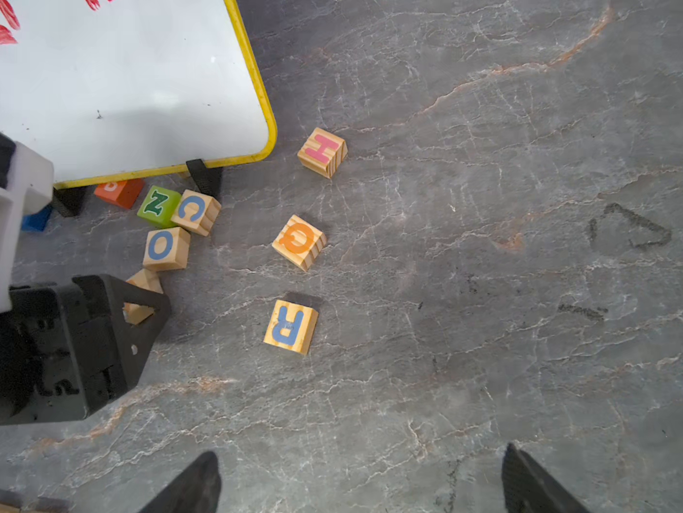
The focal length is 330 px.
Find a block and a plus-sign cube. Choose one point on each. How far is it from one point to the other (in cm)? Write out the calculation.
Block: at (290, 330), depth: about 22.9 cm
Plus-sign cube: at (323, 151), depth: about 26.9 cm
Gap in the image plane: about 13.3 cm
Depth gap = 26.9 - 22.9 = 4.0 cm
Total distance = sqrt(gap in the image plane^2 + depth gap^2) = sqrt(13.3^2 + 4.0^2) = 13.9 cm
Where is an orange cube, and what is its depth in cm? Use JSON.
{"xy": [121, 192], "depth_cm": 29.4}
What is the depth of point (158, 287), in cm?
27.3
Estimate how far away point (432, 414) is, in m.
0.21
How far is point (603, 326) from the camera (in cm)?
20.9
